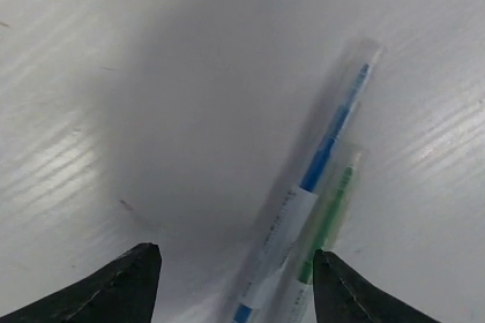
Operator: how far do the fingers have to go forward to get to the blue pen @ (266, 262)
Robot: 1.1 centimetres forward.
Operator: With a tolerance of 1.5 centimetres, is the gripper pointed at the green pen @ (325, 224)?
Robot: no
Operator: Is the blue pen @ (266, 262) right of the gripper or left of it?
Robot: Right, that's it.
Operator: Distance from the jaw tips to the green pen @ (325, 224) along the approach axis?
Robot: I'd say 2.1 centimetres.
